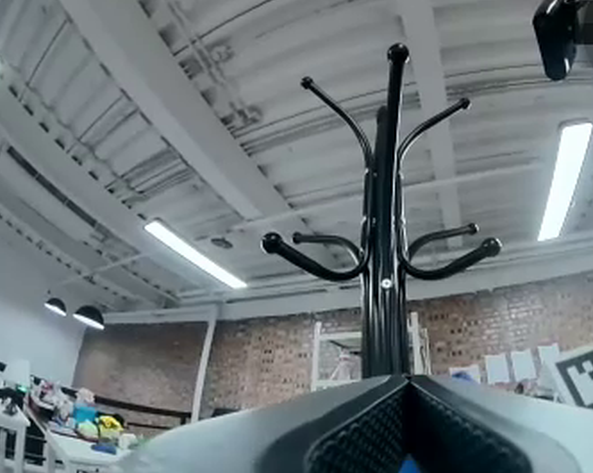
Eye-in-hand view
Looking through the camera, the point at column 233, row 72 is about 176.8 centimetres away.
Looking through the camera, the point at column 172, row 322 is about 484.2 centimetres away.
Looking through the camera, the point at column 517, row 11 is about 89.5 centimetres away.
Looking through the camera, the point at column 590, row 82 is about 93.3 centimetres away.
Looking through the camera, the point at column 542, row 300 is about 192.3 centimetres away.
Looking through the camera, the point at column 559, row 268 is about 192.5 centimetres away.
